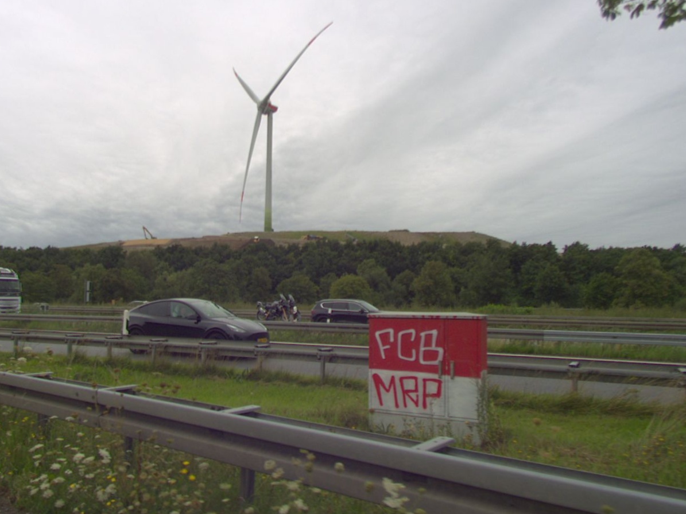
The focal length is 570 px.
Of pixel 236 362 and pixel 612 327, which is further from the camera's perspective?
pixel 612 327

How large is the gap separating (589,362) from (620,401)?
2.61ft

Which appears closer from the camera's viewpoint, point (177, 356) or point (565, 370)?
point (565, 370)

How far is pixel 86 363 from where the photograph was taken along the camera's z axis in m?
12.4

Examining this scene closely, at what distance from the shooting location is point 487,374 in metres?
6.83

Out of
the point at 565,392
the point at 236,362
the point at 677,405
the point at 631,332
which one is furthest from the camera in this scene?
the point at 631,332

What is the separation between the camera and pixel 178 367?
11332mm

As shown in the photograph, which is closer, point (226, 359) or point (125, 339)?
point (226, 359)

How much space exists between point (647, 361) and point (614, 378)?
0.48m

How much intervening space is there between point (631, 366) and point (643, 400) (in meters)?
0.60

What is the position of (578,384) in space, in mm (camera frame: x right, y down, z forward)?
(3283, 1774, 8733)

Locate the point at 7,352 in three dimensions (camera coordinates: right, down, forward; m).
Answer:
(-9.02, 2.48, 14.13)

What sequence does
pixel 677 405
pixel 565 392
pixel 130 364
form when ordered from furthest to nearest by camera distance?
pixel 130 364 > pixel 565 392 > pixel 677 405

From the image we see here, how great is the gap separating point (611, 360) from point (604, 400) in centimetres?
63

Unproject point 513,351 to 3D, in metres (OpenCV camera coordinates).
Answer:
(5.12, 2.85, 18.61)

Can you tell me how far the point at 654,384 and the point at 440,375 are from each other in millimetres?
3321

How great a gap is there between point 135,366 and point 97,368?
38.0 inches

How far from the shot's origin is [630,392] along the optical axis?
845cm

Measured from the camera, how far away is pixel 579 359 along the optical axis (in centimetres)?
923

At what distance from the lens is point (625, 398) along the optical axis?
9166 mm

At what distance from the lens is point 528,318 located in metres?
33.2

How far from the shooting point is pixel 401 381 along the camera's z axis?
1211 centimetres

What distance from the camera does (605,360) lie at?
9165mm
